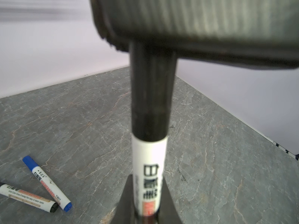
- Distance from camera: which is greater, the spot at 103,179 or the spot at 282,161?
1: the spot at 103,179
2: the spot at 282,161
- 2
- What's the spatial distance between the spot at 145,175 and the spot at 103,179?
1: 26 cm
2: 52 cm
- 1
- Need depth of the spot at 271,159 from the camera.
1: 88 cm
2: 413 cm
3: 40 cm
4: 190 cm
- 3
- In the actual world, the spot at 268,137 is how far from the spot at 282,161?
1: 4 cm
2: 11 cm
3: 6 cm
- 2
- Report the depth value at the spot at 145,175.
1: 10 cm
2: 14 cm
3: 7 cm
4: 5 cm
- 4
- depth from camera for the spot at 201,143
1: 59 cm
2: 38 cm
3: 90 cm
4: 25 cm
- 2
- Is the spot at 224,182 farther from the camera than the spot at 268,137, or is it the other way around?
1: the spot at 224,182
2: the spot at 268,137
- 2
